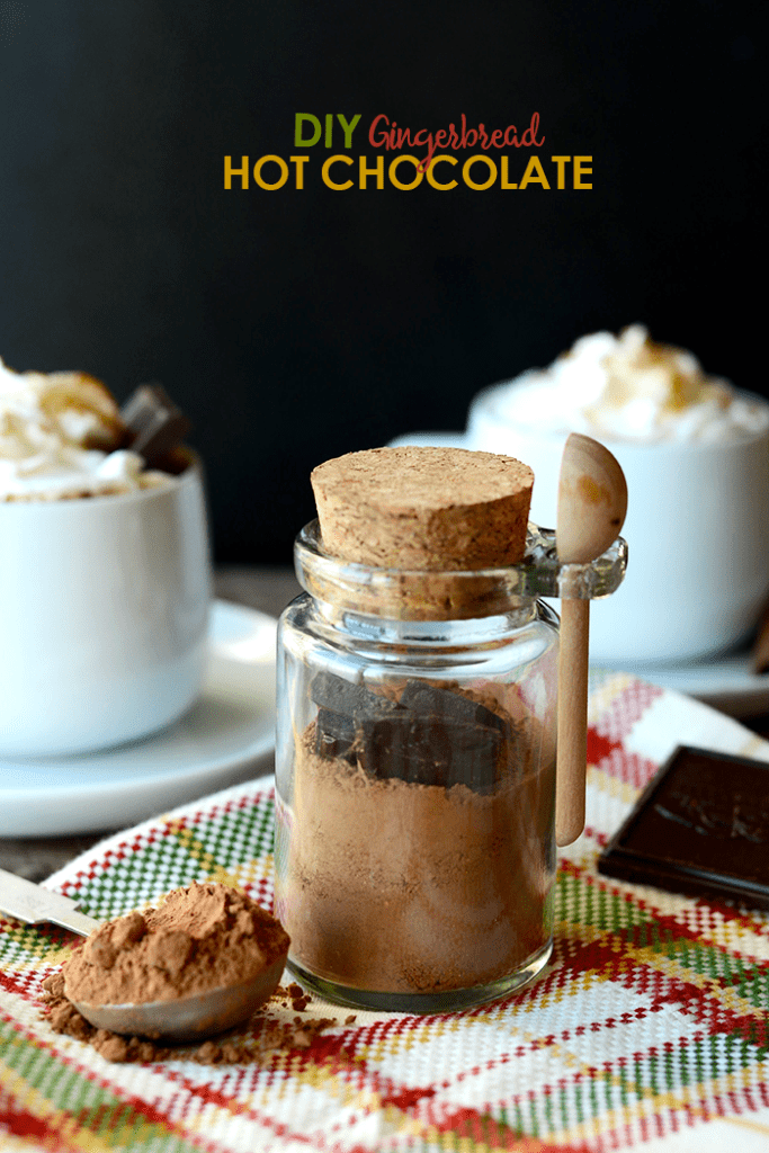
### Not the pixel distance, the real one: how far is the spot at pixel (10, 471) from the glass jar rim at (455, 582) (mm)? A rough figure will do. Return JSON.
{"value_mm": 173}

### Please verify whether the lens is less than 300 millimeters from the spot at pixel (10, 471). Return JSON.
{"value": false}

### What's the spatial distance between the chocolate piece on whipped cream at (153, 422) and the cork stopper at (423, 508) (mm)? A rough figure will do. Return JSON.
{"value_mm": 196}

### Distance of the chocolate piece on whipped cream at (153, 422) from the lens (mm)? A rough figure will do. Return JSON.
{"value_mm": 556}

